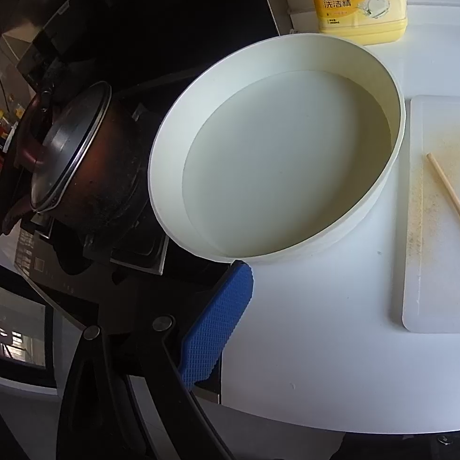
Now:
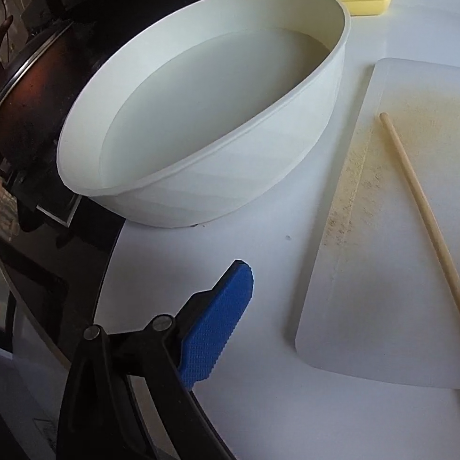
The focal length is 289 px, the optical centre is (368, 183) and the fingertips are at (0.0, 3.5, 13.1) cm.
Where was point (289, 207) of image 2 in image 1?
[373, 231]
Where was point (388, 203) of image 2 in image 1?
[444, 221]
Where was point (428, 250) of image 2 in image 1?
out of view
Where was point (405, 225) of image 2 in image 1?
[457, 234]
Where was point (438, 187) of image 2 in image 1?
out of view
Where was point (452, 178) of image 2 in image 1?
out of view
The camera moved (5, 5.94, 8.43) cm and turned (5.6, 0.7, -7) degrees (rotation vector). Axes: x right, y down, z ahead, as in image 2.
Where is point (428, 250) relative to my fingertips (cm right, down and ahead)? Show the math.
Match in image 1: out of view, so can't triangulate
Depth ≈ 16.4 cm
Right of the camera ≈ 3.5 cm
Down from the camera ≈ 4.0 cm
Offset = (right, down, depth) - fingertips = (3.5, 4.0, 16.4) - (0.0, 3.5, 13.1) = (3.5, 0.5, 3.3) cm
Would closing now pinch that exact spot? no
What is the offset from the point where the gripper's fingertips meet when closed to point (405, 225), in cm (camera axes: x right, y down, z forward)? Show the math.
Match in image 1: (457, 234)
Lens distortion: too large to triangulate
Depth ≈ 17.3 cm
Right of the camera = (x - centre x) × depth / focal length = (405 - 368) × 17.3 / 289 = 2.2 cm
Down from the camera = (y - centre y) × depth / focal length = (225 - 183) × 17.3 / 289 = 2.5 cm
Offset = (right, down, depth) - fingertips = (2.2, 2.5, 17.3) - (0.0, 3.5, 13.1) = (2.2, -1.0, 4.2) cm
Would closing now pinch that exact spot? no
